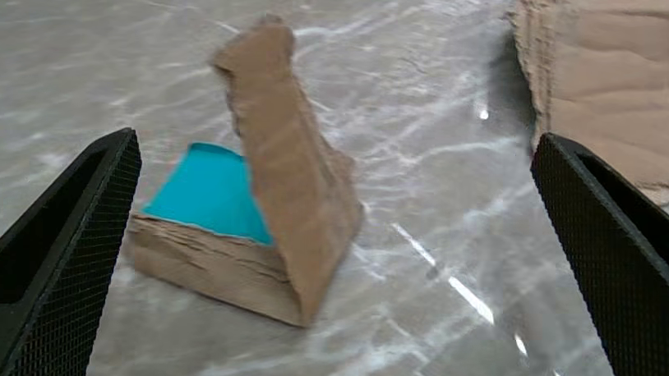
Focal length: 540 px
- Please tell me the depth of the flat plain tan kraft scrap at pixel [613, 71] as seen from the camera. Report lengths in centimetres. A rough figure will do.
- About 16 cm
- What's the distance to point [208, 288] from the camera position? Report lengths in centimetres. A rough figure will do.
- About 13 cm
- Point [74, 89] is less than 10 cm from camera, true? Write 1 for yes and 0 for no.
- 0
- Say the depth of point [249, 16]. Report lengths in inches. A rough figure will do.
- About 9 in
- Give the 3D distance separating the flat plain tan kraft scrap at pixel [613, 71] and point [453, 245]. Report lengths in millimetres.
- About 75 mm
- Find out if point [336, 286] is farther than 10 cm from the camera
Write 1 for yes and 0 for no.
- 1
